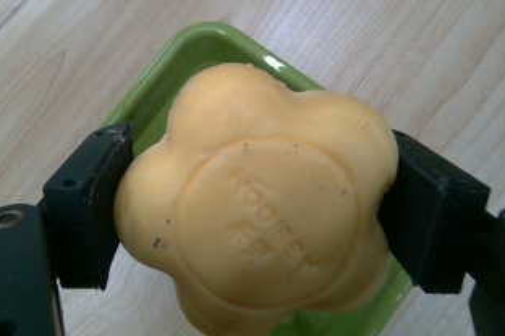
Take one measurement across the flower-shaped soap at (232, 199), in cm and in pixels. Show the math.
Actual span: about 5.2 cm
Endpoints: (118, 188), (374, 213)
Apparent span = sqrt((374 - 118)^2 + (213 - 188)^2) = 257 px
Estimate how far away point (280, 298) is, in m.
0.07
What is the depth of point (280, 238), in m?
0.06
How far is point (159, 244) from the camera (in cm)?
6.7
